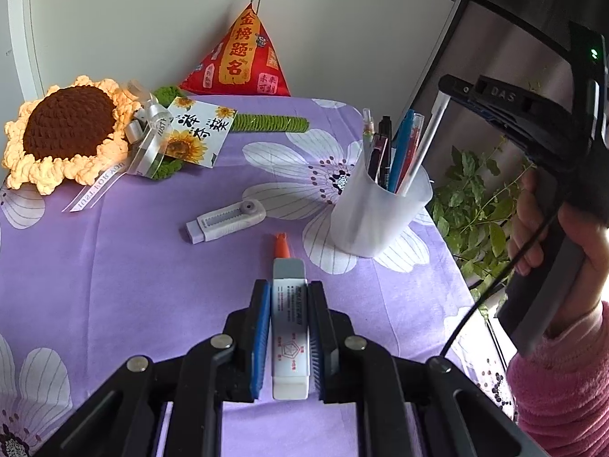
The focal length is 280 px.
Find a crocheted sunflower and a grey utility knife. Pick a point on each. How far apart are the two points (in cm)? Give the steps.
Crocheted sunflower: at (65, 133), depth ≈ 21.1 cm
Grey utility knife: at (225, 222), depth ≈ 25.2 cm
Gap in the image plane ≈ 20.6 cm
Depth gap = 25.2 - 21.1 = 4.1 cm
Straight-line distance = √(gap in the image plane² + depth gap²) = √(20.6² + 4.1²) = 21.0 cm
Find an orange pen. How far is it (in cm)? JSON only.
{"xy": [280, 244], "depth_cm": 25.7}
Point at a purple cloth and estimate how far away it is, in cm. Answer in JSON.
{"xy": [110, 277], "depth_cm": 20.4}
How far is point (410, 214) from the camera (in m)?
0.23
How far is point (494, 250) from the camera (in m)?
0.51
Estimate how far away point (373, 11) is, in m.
0.51
